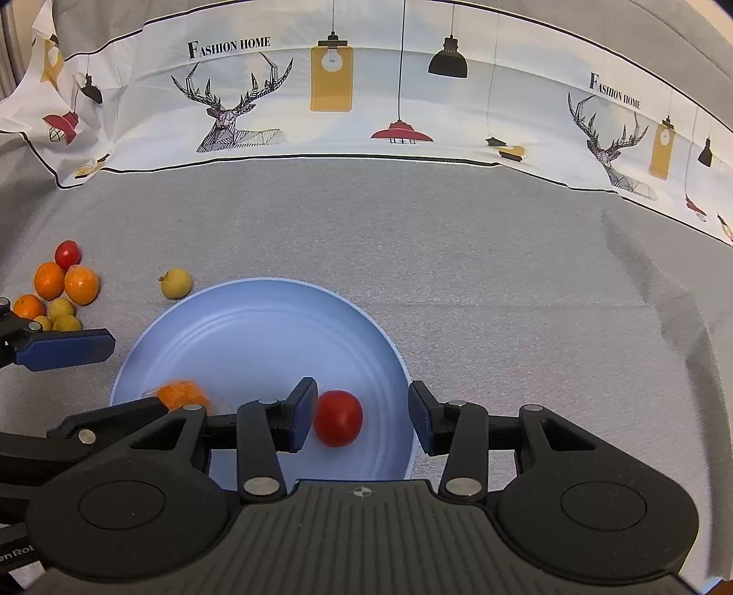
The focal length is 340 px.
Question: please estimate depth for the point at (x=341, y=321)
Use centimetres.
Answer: 24.0cm

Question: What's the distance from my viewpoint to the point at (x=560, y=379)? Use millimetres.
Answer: 239mm

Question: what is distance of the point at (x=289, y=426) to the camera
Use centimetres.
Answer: 9.3cm

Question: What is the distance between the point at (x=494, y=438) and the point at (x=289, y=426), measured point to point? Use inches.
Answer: 2.3in

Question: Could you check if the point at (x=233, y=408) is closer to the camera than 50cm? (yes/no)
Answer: yes

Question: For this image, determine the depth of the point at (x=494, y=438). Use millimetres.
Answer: 88mm

